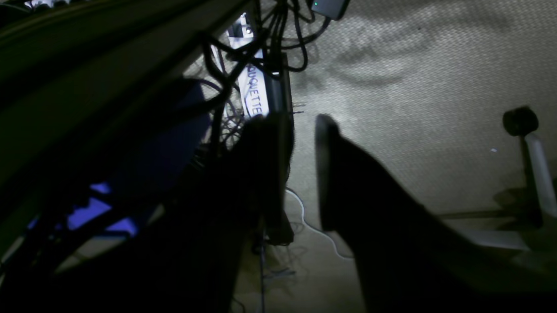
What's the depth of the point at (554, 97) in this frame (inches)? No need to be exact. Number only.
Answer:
22
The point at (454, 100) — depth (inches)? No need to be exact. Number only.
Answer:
23
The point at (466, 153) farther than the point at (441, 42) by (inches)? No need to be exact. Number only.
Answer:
5
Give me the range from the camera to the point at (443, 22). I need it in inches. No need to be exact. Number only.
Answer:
20
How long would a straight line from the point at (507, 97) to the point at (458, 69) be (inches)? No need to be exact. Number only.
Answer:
5
